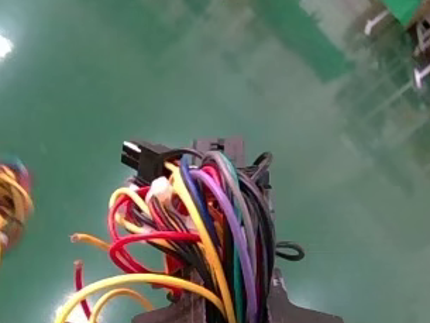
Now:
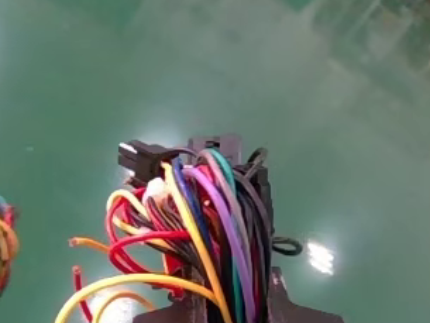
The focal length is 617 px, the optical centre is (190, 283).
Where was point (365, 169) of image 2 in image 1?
[352, 245]
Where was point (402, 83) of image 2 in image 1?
[405, 174]
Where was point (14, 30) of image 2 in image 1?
[56, 33]
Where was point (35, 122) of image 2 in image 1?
[54, 122]
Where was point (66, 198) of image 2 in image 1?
[65, 201]
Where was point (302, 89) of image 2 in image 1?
[310, 156]
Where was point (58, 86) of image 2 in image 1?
[83, 95]
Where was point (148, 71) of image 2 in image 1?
[171, 102]
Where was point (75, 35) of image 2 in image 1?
[111, 52]
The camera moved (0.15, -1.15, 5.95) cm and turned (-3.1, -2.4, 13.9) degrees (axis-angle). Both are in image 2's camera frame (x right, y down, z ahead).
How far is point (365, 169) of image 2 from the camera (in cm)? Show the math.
Match in image 1: (352, 245)
Lens distortion: small
With the camera's turn undone = (352, 245) rotated by (3.1, 2.4, -13.9) degrees = (363, 169)
Shift in x = 363 - 365 = -2 px, too small to triangulate
Depth by eye ≈ 320.7 cm
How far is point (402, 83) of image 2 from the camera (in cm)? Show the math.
Match in image 1: (405, 174)
Lens distortion: small
With the camera's turn undone = (405, 174) rotated by (3.1, 2.4, -13.9) degrees = (400, 84)
Shift in x = 400 - 402 = -2 px, too small to triangulate
Depth by eye ≈ 449.1 cm
